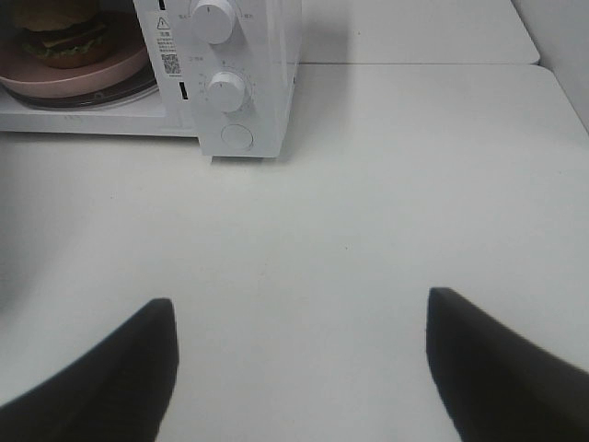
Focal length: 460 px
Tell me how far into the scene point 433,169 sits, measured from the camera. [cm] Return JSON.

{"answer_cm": 53.0}

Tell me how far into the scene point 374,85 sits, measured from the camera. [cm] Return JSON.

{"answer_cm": 65.8}

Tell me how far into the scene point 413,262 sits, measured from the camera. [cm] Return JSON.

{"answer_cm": 44.1}

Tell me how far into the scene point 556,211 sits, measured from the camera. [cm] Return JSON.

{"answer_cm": 47.8}

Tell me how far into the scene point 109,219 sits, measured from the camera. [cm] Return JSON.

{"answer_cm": 49.8}

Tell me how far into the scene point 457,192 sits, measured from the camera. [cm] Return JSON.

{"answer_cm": 50.3}

